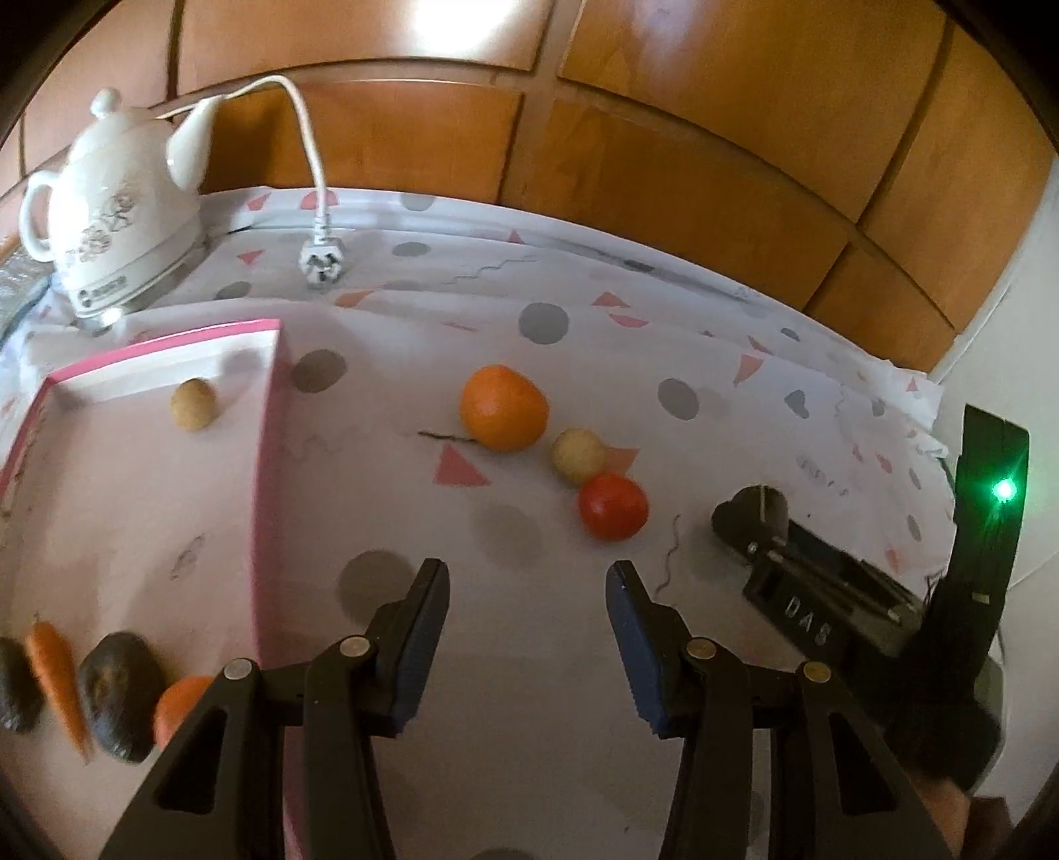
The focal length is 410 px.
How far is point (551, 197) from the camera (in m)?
0.319
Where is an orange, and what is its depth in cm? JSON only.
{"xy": [502, 407], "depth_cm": 17.0}
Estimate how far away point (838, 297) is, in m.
0.371
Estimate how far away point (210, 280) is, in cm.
22.1
